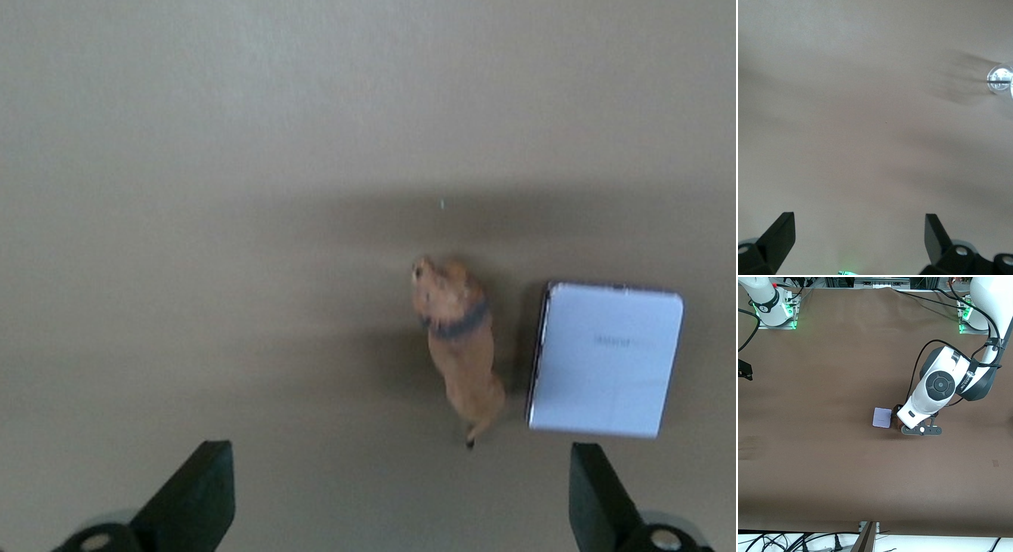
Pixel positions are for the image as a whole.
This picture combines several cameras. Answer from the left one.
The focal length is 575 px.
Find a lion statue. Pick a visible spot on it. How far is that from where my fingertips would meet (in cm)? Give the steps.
Where the fingertips would meet: pixel (403, 455), depth ≈ 16.4 cm
Lion statue: pixel (457, 348), depth ≈ 26.7 cm
Ahead = object depth - fingertip depth = 26.7 - 16.4 = 10.3 cm
Right of the fingertips ≈ 1.9 cm
Down from the fingertips ≈ -1.1 cm
Distance = √(ahead² + right² + down²) = √(10.3² + 1.9² + (-1.1)²) = 10.5 cm
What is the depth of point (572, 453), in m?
0.144
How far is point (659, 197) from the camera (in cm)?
31.1
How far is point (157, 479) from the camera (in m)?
0.327
